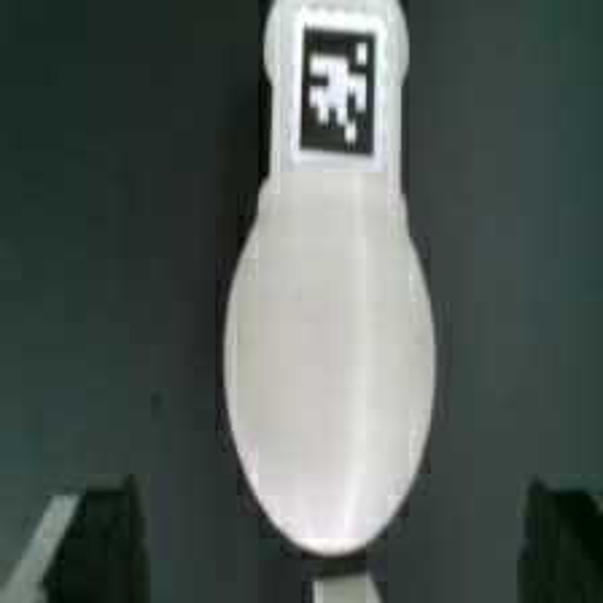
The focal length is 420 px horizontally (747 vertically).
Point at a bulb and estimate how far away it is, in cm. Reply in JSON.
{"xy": [329, 359], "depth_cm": 10.0}
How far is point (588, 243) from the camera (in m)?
0.163
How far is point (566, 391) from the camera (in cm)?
16.1
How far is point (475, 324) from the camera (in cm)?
16.0
